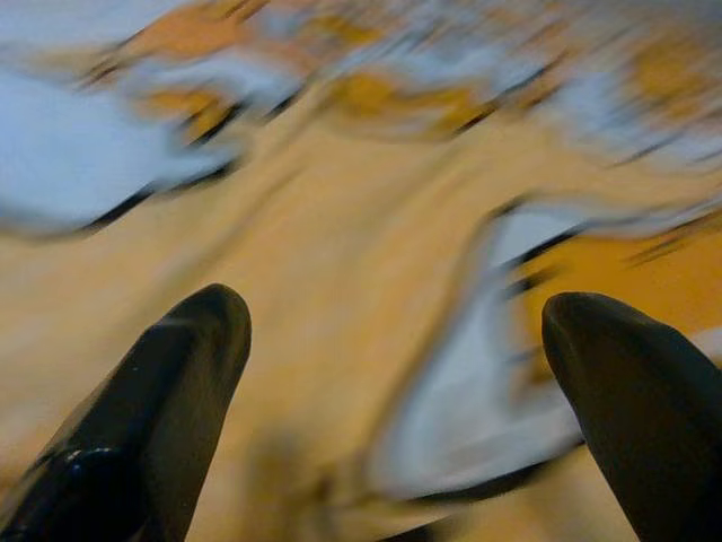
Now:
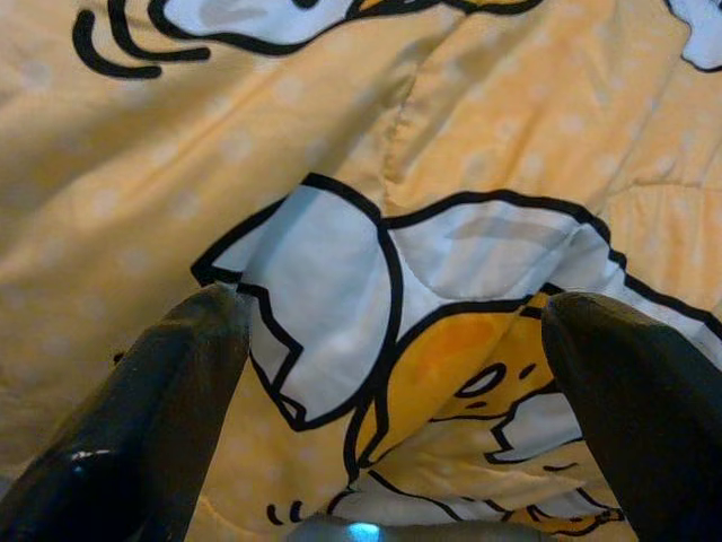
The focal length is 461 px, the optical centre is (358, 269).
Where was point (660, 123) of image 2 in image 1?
out of view
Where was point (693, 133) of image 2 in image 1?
out of view
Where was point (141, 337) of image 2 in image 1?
on the gripper
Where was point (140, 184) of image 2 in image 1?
out of view
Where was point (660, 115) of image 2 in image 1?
out of view
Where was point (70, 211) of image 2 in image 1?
out of view
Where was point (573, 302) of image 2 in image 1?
on the gripper
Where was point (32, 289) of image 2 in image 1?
out of view
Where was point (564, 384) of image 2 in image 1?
on the gripper
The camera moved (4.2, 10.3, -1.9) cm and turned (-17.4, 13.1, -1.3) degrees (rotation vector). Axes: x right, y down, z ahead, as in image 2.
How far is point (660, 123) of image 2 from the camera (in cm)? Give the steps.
Match in image 1: out of view, so can't triangulate
Depth ≈ 21.7 cm
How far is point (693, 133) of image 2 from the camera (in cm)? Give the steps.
Match in image 1: out of view, so can't triangulate
Depth ≈ 22.7 cm
